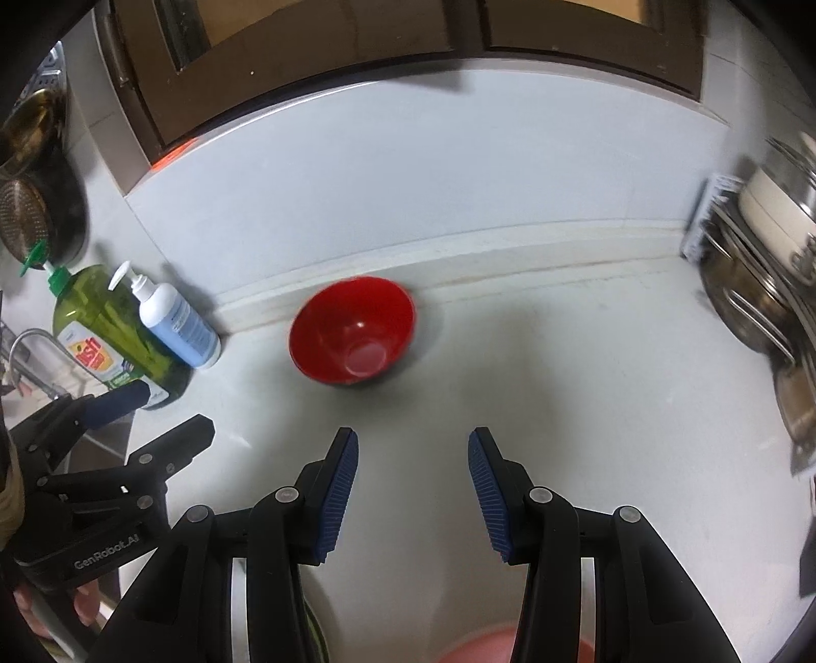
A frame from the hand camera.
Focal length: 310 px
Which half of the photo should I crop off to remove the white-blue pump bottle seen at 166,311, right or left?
left
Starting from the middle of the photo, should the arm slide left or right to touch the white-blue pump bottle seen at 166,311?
left
